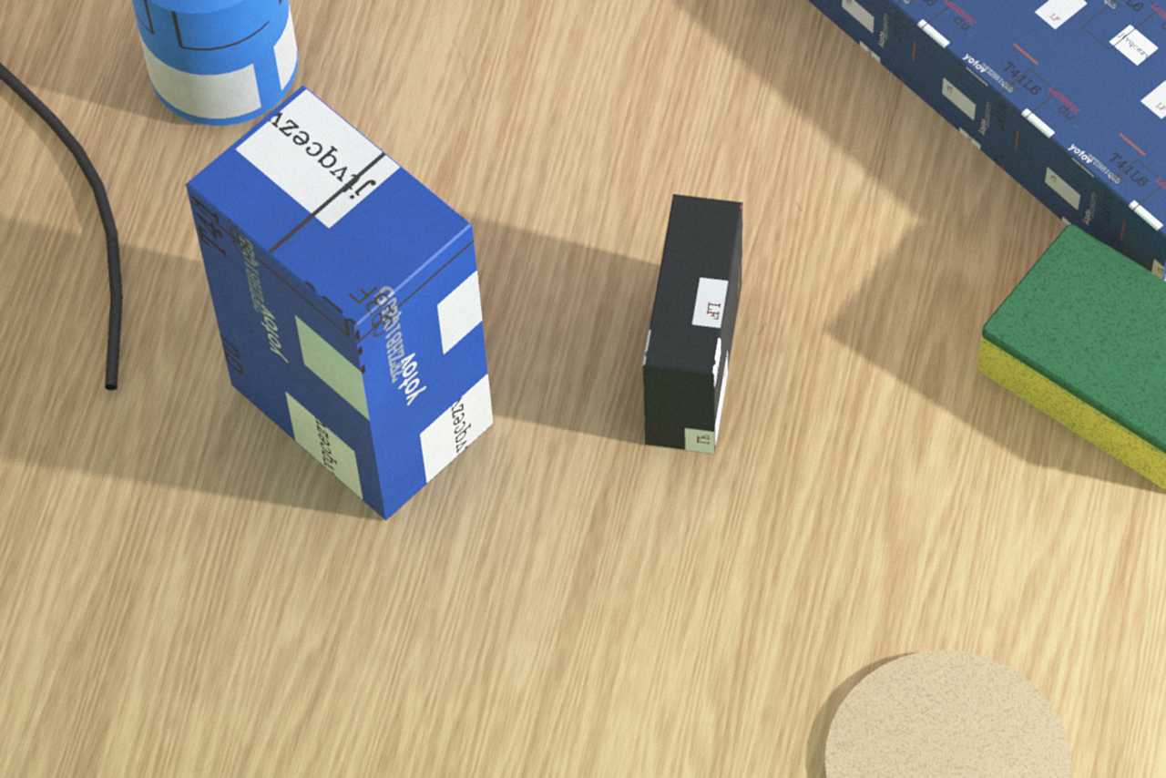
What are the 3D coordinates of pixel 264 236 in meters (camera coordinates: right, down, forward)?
(-0.120, -0.058, 1.401)

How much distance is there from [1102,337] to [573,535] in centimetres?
23.0

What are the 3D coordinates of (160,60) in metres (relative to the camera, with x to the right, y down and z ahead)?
(-0.179, -0.140, 1.578)

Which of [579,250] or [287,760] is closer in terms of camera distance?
[287,760]

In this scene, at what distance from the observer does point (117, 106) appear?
1.622 metres

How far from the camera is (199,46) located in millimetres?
1555

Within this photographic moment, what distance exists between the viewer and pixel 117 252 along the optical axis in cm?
158.1

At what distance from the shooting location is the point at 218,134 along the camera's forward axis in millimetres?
1613

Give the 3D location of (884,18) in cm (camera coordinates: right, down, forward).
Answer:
(12.9, -15.9, 159.0)

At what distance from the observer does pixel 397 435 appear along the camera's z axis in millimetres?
1472

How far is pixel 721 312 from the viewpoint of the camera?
1.484m

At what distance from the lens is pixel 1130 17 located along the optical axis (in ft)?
5.142

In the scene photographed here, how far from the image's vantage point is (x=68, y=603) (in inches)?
59.26

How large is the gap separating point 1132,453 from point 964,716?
0.133 m

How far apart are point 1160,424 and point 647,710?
236 millimetres

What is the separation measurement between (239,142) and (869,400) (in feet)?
0.966

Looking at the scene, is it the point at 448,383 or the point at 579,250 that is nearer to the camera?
the point at 448,383

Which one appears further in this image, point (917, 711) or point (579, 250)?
point (579, 250)

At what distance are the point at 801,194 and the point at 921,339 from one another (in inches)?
3.42

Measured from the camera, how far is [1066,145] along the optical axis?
60.52 inches

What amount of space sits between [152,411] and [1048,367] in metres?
0.371
